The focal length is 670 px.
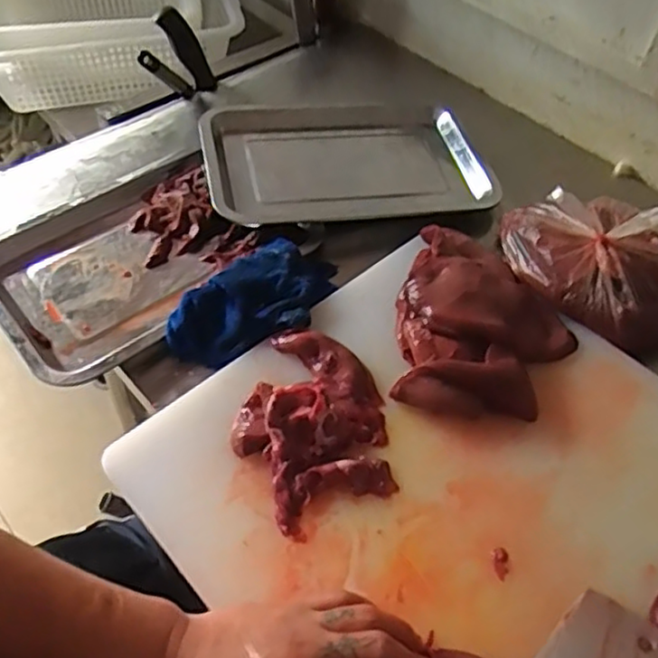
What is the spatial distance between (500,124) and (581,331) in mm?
367

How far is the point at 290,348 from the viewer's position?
1.874 feet

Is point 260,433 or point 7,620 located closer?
point 7,620

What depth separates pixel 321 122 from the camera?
0.80 m

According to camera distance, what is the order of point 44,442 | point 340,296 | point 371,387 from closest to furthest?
point 371,387, point 340,296, point 44,442

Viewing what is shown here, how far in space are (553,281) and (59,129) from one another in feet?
2.62

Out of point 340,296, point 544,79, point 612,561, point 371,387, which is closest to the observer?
point 612,561

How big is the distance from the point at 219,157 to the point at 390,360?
300 millimetres

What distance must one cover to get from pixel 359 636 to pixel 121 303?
376mm

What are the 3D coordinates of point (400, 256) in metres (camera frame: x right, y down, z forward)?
(0.071, -0.072, 0.657)

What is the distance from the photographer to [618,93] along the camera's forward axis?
747 millimetres

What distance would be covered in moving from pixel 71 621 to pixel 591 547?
0.35m

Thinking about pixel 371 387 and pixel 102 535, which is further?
pixel 102 535

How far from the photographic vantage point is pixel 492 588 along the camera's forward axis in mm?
463

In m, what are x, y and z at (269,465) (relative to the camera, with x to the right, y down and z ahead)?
(-0.045, 0.104, 0.510)

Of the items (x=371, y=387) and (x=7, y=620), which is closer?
(x=7, y=620)

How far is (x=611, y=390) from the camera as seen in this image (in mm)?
566

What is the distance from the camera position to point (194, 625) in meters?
0.41

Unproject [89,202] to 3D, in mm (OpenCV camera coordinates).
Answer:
(-249, -131, 694)

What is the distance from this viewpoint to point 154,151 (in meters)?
0.76

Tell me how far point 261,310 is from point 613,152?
1.584 ft

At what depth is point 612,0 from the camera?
70.0 cm

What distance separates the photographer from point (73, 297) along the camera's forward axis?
24.70 inches
